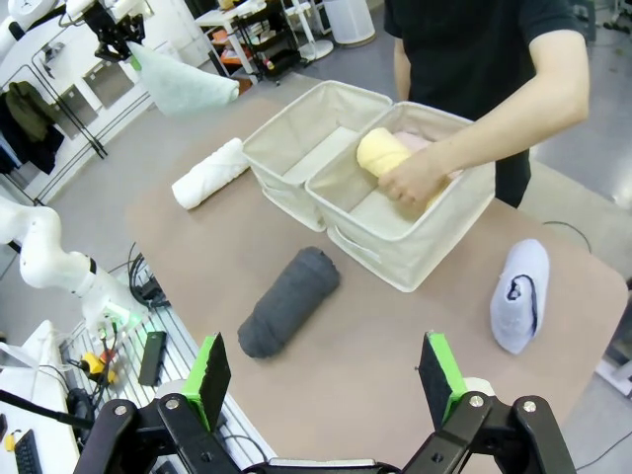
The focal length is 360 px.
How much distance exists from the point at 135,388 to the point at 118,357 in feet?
0.424

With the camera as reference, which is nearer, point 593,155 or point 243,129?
point 243,129

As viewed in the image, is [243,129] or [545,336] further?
[243,129]

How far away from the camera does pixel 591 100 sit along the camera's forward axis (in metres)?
1.809

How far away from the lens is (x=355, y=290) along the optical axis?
24.31 inches

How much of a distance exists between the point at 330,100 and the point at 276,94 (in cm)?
230.7

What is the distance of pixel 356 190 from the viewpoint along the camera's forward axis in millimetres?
694

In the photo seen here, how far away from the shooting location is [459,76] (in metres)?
0.638

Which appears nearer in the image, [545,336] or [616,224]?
[545,336]

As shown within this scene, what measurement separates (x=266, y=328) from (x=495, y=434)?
490mm

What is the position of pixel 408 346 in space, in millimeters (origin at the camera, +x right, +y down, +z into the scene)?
(137, 158, 534)

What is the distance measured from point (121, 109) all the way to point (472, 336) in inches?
169.60

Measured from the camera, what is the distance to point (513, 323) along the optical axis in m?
0.402

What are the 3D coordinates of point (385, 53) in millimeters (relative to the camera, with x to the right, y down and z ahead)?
(564, -1660, 2791)

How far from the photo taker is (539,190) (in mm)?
1591

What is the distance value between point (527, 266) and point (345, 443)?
0.376m

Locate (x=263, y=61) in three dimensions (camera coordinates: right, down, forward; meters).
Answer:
(-0.502, -1.592, 2.826)

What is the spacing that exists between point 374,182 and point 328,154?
17.7 cm

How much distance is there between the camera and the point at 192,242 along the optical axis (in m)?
0.819

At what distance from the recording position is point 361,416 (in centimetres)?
49.4

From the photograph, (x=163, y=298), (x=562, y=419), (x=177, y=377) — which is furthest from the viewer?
(x=163, y=298)

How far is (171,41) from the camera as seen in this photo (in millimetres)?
3479

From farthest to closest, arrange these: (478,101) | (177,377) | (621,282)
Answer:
1. (177,377)
2. (478,101)
3. (621,282)
